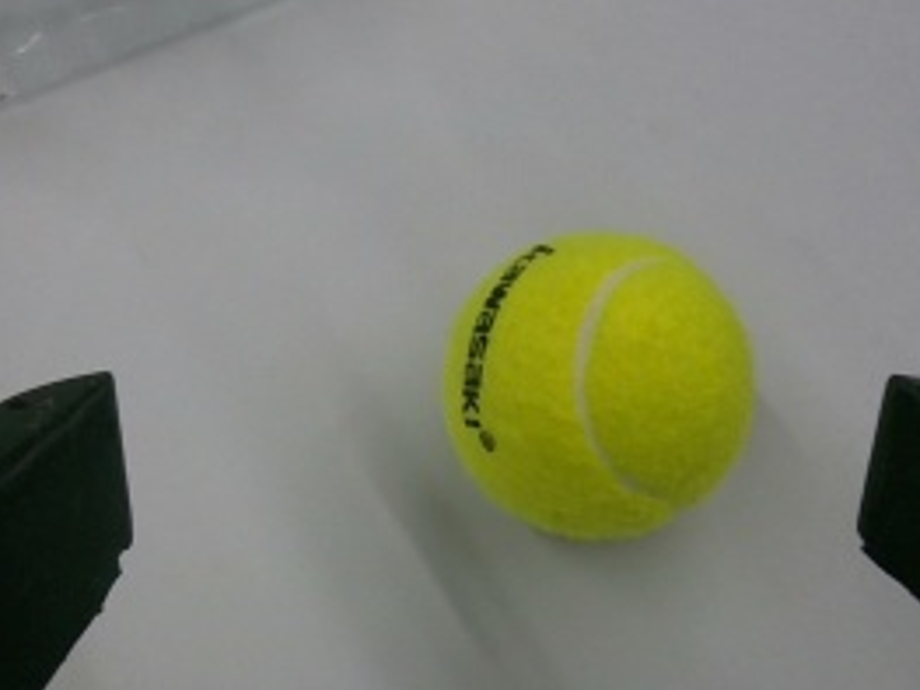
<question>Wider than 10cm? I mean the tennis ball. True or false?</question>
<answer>false</answer>
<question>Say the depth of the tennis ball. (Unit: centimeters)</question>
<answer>14cm</answer>
